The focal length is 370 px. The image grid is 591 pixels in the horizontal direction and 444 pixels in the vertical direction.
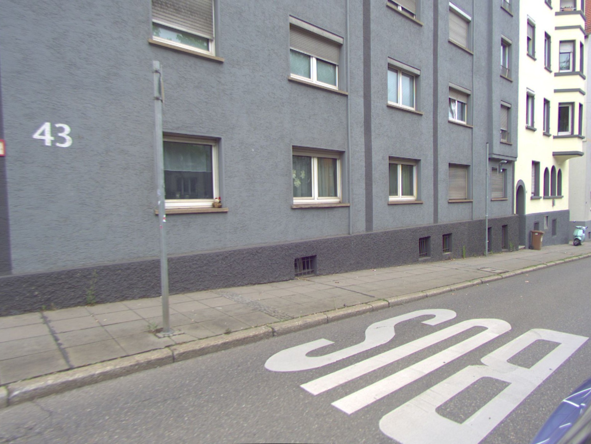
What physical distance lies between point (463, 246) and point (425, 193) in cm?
300

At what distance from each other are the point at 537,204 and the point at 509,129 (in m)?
5.44

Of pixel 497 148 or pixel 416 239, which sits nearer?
pixel 416 239

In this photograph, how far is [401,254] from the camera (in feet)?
35.2

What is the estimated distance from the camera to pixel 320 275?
27.2 ft

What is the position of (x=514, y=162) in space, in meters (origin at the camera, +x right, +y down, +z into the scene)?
(9.73, -2.55, 16.75)

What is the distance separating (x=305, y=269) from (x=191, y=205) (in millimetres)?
3087

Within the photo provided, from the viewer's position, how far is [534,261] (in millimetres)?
12935

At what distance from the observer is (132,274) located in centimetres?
561

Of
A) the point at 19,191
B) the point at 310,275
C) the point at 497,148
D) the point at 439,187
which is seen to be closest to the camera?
the point at 19,191

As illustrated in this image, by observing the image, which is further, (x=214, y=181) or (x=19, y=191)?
(x=214, y=181)

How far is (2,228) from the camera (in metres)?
4.52

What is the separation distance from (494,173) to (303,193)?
1057cm

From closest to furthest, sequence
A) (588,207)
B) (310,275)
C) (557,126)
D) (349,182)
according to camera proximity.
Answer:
1. (310,275)
2. (349,182)
3. (557,126)
4. (588,207)

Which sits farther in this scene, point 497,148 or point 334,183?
point 497,148

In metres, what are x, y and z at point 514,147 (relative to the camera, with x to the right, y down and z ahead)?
(9.46, -3.13, 16.27)

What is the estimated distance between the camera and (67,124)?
5017 mm

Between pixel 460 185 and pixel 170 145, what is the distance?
11.0m

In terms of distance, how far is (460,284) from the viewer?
8298 millimetres

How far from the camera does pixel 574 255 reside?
1543 centimetres

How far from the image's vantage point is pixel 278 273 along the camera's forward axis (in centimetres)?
760

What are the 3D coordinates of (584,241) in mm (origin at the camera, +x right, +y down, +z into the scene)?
(18707, 1184, 24581)

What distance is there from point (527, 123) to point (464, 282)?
13.1 meters
